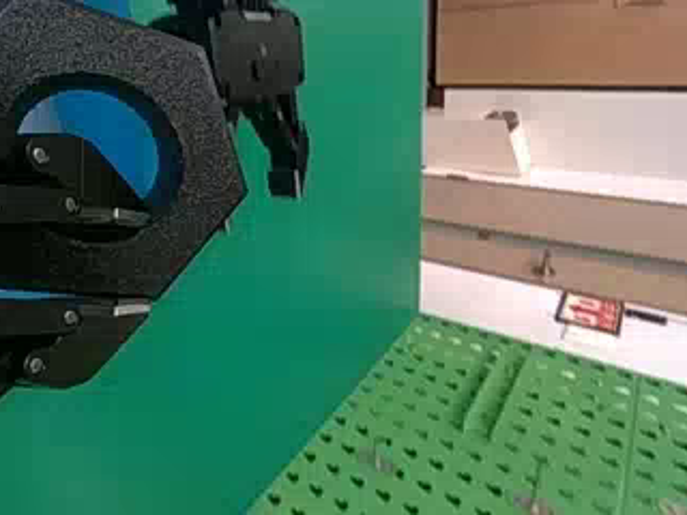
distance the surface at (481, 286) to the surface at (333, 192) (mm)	905
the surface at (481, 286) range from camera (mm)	1533
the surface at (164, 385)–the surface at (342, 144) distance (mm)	468
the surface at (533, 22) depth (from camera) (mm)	2343
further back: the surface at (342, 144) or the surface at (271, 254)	surface at (342, 144)
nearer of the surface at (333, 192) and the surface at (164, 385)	surface at (164, 385)
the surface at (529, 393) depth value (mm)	929
